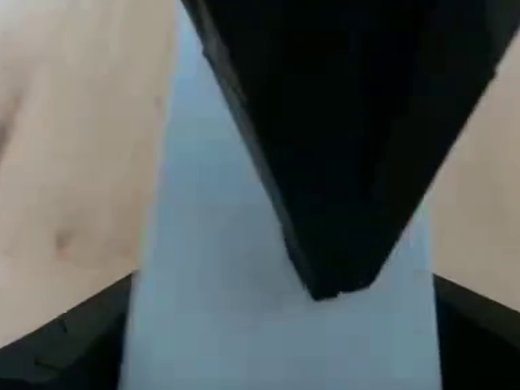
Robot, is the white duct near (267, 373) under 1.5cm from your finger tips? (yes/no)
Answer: No
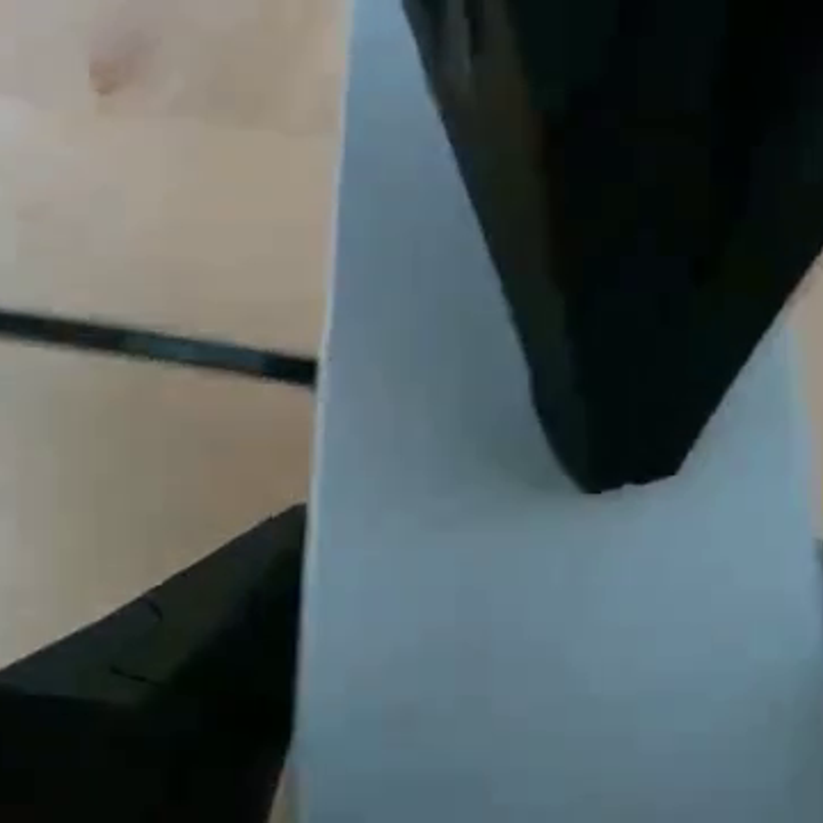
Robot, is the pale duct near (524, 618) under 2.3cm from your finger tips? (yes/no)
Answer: No
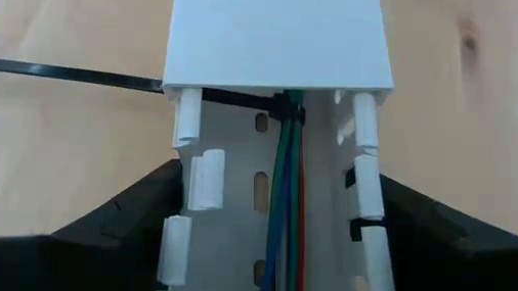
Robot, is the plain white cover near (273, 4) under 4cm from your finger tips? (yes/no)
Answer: No
